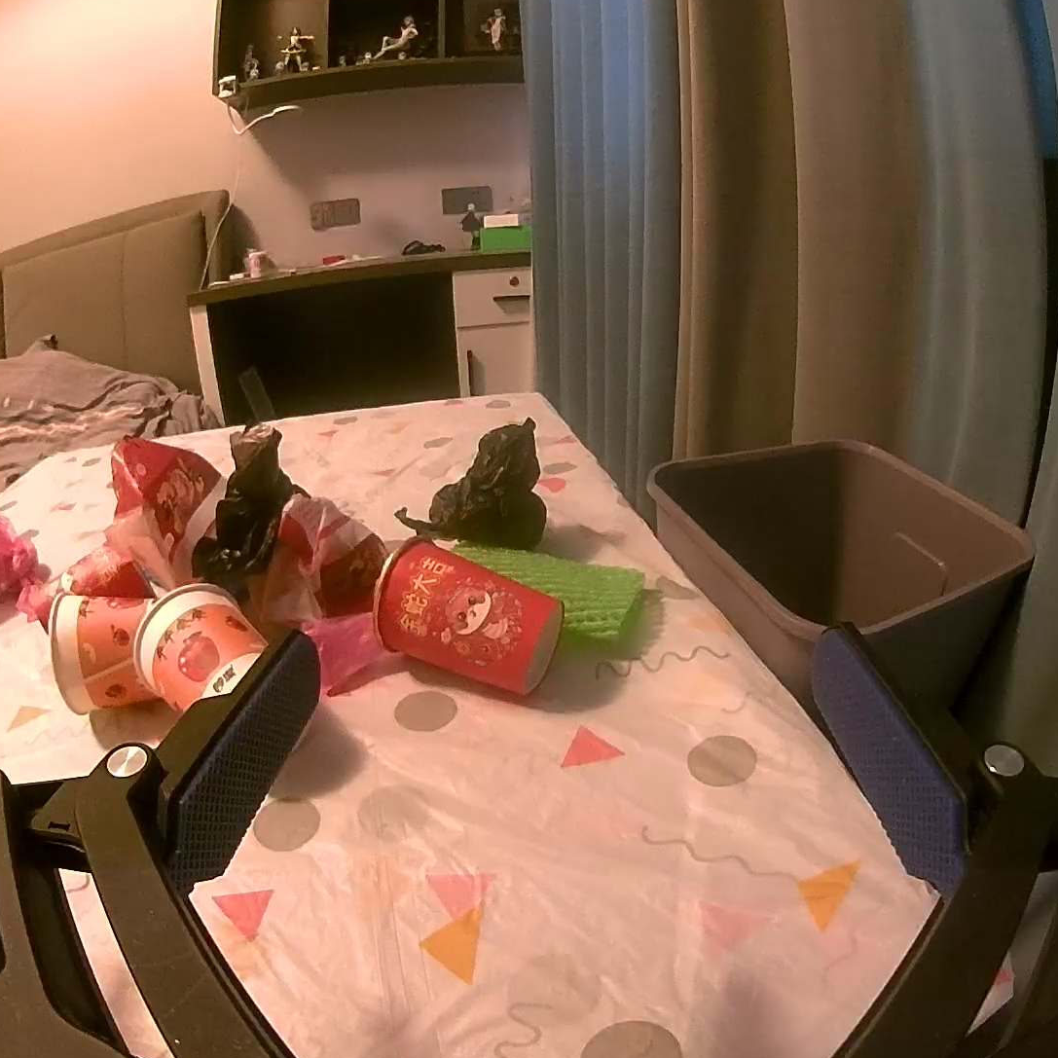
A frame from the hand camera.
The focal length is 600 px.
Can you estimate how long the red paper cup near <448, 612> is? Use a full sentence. The maximum extent of the red paper cup near <448, 612> is roughly 91 millimeters.
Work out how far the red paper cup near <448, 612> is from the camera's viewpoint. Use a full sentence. The estimated depth of the red paper cup near <448, 612> from the camera is 279 millimeters.
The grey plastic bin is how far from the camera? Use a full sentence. Measured from the camera, the grey plastic bin is 522 millimeters away.
